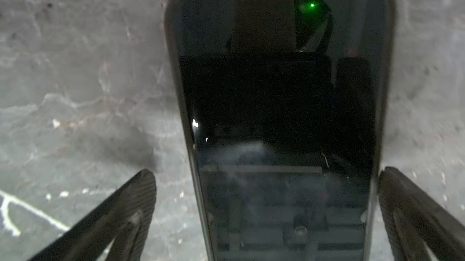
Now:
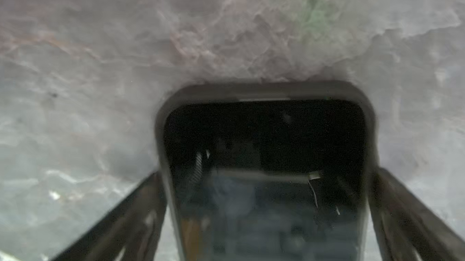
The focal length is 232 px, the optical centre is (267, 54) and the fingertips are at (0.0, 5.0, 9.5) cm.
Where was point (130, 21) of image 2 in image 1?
out of view
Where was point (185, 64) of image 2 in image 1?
out of view
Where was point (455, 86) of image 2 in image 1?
out of view
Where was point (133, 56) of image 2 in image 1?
out of view
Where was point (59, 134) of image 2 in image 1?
[56, 52]
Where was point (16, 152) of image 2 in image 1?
[12, 75]
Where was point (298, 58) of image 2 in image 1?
out of view
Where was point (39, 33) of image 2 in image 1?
out of view
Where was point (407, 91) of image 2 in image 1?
out of view
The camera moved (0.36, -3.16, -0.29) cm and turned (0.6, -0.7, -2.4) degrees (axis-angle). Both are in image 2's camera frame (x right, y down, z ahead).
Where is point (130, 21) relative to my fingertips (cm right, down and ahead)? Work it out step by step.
Match in image 1: out of view, so can't triangulate
Depth by eye ≈ 7.6 cm
Right of the camera = (x - centre x) · depth / focal length = (130 - 267) · 7.6 / 232 = -4.5 cm
Down from the camera = (y - centre y) · depth / focal length = (21 - 54) · 7.6 / 232 = -1.1 cm
From the fingertips = (right, down, depth) - fingertips = (-4.5, -1.1, 7.6) - (0.0, 5.0, 9.5) = (-4.5, -6.1, -1.9) cm
Between the fingers? no
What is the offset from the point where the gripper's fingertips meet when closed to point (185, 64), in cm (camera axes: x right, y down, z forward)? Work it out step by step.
Match in image 1: out of view, so can't triangulate
Depth by eye ≈ 8.0 cm
Right of the camera = (x - centre x) · depth / focal length = (185 - 267) · 8.0 / 232 = -2.8 cm
Down from the camera = (y - centre y) · depth / focal length = (64 - 54) · 8.0 / 232 = 0.3 cm
From the fingertips = (right, down, depth) - fingertips = (-2.8, 0.3, 8.0) - (0.0, 5.0, 9.5) = (-2.8, -4.7, -1.5) cm
Between the fingers? no
